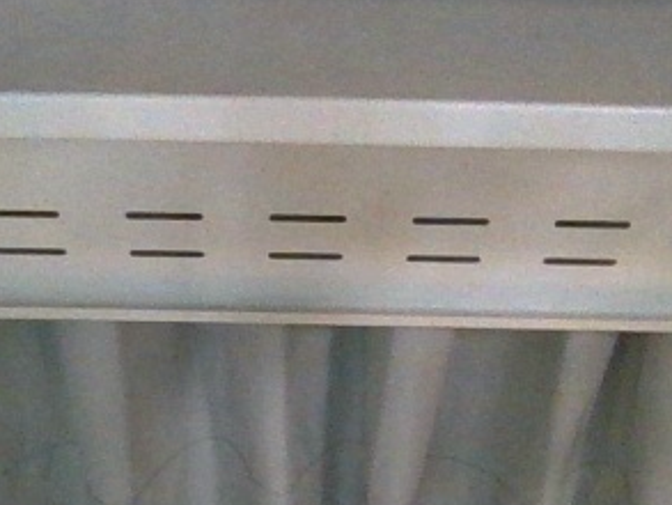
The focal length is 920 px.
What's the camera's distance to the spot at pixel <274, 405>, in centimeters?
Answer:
71.8 cm
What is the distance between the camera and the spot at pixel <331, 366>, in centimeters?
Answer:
72.5 cm
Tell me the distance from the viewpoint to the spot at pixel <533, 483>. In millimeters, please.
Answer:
756 mm
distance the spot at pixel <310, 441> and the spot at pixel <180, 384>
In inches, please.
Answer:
4.6 in
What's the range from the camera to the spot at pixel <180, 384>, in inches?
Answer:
29.0 in
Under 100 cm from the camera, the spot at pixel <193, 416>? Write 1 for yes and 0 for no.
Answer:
1
